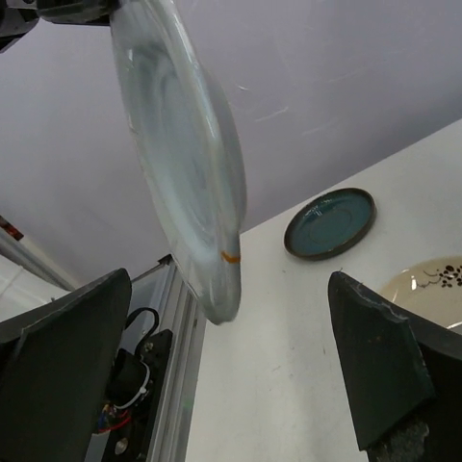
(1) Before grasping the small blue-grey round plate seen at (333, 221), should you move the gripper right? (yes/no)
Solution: yes
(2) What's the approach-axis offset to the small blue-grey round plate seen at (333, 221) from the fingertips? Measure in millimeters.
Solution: 281mm
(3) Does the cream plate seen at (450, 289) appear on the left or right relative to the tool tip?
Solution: right
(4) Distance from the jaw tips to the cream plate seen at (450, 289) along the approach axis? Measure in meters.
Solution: 0.109m
